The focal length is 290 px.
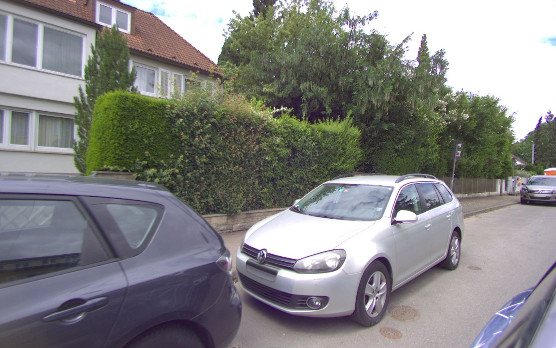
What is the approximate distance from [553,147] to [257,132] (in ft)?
252

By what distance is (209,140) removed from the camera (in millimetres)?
5782

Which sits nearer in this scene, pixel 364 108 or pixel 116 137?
pixel 116 137

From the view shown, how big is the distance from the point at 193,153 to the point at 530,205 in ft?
57.7

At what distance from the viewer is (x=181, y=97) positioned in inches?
209

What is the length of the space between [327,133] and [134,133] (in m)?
5.02

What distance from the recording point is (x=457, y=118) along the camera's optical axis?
510 inches

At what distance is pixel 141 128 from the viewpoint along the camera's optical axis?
4.91 metres

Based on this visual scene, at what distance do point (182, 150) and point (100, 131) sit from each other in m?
1.37

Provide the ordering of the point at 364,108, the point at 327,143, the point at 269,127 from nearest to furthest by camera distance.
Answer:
the point at 269,127
the point at 327,143
the point at 364,108

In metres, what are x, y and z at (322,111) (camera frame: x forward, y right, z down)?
(10.68, 1.79, -2.12)

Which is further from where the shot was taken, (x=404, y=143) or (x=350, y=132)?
(x=404, y=143)

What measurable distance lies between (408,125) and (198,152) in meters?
9.17

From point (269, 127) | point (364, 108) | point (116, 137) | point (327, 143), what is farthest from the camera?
point (364, 108)

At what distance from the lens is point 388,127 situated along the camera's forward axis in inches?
382

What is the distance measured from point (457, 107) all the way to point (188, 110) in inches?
478

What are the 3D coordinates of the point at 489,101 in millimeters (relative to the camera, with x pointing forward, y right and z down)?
(14766, 11059, -3390)

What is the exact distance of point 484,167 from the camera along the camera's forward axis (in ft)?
62.2

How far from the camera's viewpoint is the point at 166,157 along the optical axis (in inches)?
208

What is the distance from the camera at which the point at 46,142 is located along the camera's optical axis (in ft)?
35.2

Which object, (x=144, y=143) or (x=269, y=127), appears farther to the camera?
(x=269, y=127)

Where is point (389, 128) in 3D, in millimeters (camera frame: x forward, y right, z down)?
(10231, 4105, -1441)

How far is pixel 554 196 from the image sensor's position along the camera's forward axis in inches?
588
